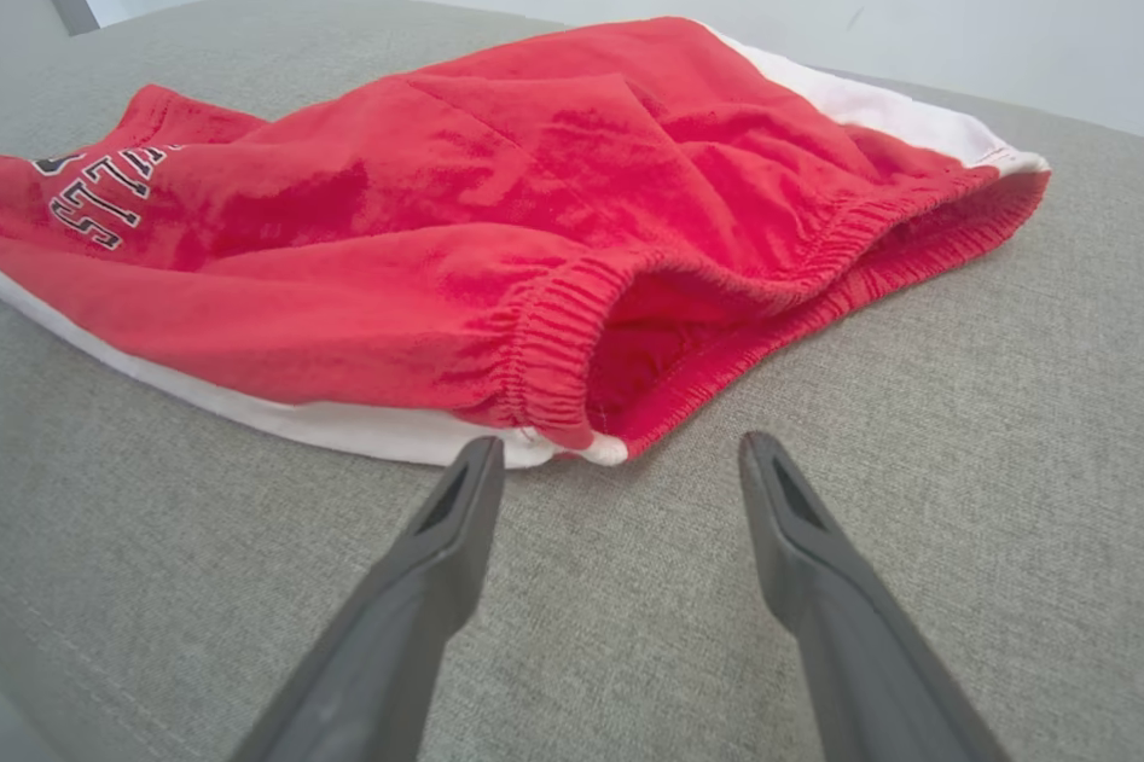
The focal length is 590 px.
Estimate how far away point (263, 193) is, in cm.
20.2
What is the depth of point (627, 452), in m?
0.15
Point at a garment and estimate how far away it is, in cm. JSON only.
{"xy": [504, 250], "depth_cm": 15.6}
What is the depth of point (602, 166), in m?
0.20
